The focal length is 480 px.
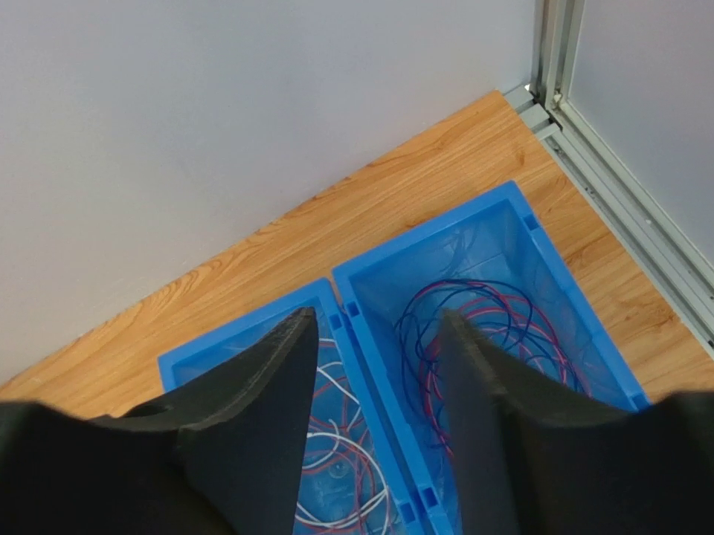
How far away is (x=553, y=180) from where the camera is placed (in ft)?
1.482

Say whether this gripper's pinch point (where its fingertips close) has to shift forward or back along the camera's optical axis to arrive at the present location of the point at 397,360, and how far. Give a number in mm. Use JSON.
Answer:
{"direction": "forward", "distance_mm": 240}

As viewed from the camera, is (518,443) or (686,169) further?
(686,169)

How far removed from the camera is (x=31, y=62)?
0.285m

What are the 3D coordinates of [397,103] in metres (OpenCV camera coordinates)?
(0.039, -0.156, 0.453)

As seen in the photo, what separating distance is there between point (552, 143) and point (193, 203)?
14.30 inches

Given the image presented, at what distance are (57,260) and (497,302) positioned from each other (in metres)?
0.394

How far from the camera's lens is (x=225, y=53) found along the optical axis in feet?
1.094

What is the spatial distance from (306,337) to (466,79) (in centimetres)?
41.4

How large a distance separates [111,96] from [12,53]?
0.187 feet

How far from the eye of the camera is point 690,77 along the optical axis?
0.329 m

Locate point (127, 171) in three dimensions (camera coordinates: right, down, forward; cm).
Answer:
(-18.0, -7.6, 38.4)

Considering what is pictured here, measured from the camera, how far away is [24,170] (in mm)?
343

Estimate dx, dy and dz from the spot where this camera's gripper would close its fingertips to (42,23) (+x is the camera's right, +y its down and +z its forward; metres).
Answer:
(-0.180, -0.152, 0.121)

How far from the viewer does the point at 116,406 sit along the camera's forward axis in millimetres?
514

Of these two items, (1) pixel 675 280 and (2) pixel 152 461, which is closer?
(2) pixel 152 461

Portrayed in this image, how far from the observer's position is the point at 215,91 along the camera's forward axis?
0.355 metres

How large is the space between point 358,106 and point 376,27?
0.261 feet

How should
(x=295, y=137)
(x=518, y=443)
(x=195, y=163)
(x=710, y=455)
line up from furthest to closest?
1. (x=295, y=137)
2. (x=195, y=163)
3. (x=518, y=443)
4. (x=710, y=455)

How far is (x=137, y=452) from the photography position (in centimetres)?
4.7

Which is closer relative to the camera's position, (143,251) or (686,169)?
(686,169)

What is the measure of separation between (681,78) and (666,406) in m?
0.400

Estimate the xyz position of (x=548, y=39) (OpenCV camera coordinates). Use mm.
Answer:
(181, -216, 440)

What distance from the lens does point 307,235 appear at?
1.677 ft

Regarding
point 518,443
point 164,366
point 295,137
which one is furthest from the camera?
point 295,137

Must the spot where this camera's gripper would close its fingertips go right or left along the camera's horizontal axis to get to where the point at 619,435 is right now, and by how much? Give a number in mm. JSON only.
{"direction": "right", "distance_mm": 17}

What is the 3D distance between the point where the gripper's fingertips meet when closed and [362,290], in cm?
23.2
